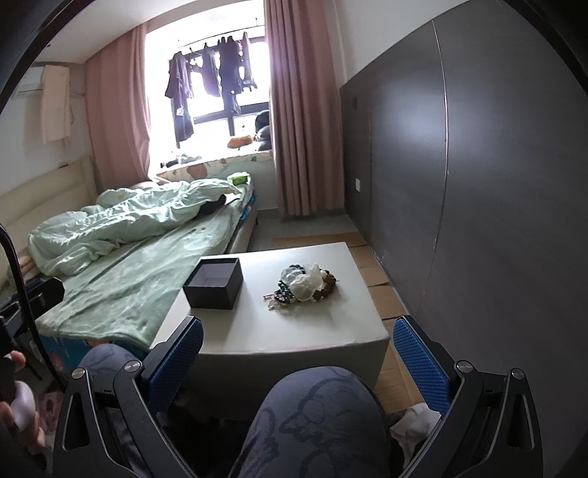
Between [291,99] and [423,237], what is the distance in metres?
1.44

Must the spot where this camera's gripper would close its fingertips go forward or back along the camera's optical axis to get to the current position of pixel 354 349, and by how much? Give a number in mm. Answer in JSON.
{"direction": "forward", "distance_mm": 199}

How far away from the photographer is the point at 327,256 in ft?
1.90

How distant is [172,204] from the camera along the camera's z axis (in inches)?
38.64

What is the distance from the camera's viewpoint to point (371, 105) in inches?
39.92

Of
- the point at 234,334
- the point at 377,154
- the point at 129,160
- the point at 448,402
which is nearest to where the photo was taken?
the point at 448,402

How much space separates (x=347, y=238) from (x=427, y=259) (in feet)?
2.90

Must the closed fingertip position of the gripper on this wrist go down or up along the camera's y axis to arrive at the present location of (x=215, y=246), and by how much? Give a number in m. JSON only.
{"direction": "up", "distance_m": 0.061}

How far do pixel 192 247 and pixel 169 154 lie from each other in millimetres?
2414

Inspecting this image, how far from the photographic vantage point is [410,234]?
87.0cm

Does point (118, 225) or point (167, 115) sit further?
point (167, 115)

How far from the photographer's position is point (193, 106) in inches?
86.57

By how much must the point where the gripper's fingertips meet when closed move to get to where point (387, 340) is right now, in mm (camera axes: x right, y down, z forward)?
(145, 104, 197)

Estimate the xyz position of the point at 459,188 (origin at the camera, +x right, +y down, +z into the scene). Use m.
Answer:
(0.464, -0.184, 0.509)

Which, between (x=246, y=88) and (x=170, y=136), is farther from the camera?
(x=170, y=136)

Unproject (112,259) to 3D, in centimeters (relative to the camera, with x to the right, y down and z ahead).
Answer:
(-76.6, 2.4, 70.7)

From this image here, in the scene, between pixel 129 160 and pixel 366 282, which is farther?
pixel 129 160

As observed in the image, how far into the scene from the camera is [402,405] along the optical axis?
0.56 metres

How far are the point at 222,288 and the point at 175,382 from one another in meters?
0.35

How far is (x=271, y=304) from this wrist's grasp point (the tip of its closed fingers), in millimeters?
320

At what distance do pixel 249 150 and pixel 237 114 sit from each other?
548mm

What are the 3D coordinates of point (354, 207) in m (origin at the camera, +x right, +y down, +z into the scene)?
(0.454, -0.362, 1.755)

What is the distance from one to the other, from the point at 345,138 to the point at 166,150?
7.163 feet

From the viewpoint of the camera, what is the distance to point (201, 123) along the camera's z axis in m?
2.40

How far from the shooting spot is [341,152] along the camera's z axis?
5.777 feet

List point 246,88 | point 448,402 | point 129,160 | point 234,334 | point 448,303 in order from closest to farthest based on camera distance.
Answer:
point 448,402, point 234,334, point 448,303, point 129,160, point 246,88

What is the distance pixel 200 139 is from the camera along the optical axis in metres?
2.48
